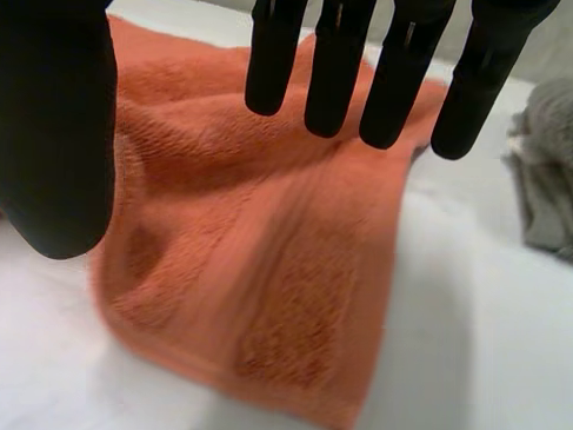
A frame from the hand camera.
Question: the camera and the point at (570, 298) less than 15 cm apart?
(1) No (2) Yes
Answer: (1) No

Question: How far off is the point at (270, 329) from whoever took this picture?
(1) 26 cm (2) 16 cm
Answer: (2) 16 cm

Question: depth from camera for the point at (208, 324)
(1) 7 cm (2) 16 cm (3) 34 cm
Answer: (2) 16 cm

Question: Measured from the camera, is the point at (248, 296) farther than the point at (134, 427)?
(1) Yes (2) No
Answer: (1) Yes

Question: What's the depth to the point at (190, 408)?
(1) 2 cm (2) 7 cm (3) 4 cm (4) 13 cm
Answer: (4) 13 cm

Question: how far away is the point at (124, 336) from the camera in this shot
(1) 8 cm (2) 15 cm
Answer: (2) 15 cm

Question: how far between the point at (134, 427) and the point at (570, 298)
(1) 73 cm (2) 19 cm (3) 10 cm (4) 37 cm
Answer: (2) 19 cm

